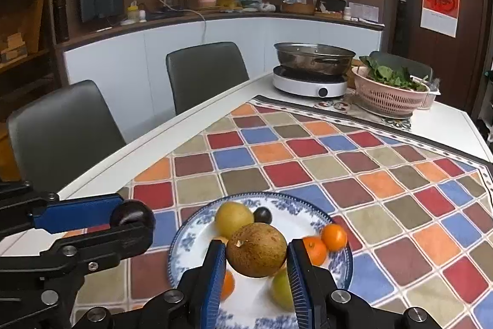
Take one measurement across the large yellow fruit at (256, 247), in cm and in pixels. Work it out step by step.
Actual span: about 2.5 cm
Opposite edges: (253, 277), (259, 222)
Apparent span = sqrt((259 - 253)^2 + (277 - 222)^2) = 55 px
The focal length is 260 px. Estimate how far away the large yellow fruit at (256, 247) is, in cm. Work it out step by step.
Depth = focal length * actual span / apparent span = 260 * 2.5 / 55 = 11.8 cm
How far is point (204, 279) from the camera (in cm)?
8.8
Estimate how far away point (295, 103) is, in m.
0.735
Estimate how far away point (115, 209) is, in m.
0.128
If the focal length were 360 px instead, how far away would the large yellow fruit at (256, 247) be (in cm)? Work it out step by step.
Depth = focal length * actual span / apparent span = 360 * 2.5 / 55 = 16.4 cm
